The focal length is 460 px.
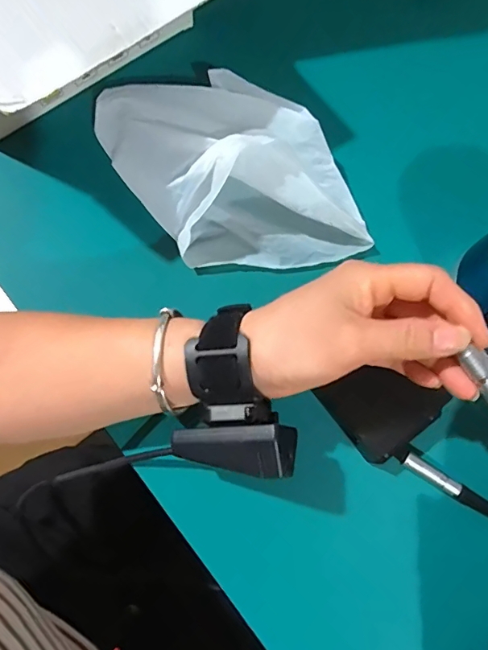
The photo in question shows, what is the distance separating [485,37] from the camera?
41.1 cm

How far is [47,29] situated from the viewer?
25.6 cm

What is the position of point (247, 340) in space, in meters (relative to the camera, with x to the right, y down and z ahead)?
(0.002, 0.008, 0.244)

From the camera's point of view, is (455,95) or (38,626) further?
(455,95)

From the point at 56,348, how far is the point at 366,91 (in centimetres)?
32.6

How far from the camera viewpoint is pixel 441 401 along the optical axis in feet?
0.996

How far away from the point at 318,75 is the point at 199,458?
1.069ft

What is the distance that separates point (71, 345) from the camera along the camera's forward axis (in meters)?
0.271

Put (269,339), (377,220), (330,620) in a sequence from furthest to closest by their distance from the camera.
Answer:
1. (377,220)
2. (330,620)
3. (269,339)

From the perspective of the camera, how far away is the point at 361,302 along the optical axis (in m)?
0.242

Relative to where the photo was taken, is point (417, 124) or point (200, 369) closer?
point (200, 369)

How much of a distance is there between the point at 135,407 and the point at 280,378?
0.097m

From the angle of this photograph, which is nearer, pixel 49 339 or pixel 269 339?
pixel 269 339

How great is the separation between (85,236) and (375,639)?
0.421 metres

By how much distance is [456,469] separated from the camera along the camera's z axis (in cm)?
31.7

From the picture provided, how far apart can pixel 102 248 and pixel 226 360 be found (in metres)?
0.299

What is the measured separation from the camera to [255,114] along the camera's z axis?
0.335 metres

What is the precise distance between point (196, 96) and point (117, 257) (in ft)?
0.698

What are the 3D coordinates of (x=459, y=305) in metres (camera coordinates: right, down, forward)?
(0.113, -0.010, 0.242)

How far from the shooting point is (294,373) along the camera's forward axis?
0.239 metres

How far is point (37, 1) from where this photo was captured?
0.839 feet

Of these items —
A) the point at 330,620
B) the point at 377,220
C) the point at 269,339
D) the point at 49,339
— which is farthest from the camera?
the point at 377,220

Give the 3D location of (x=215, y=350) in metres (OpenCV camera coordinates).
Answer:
(-0.015, 0.014, 0.247)
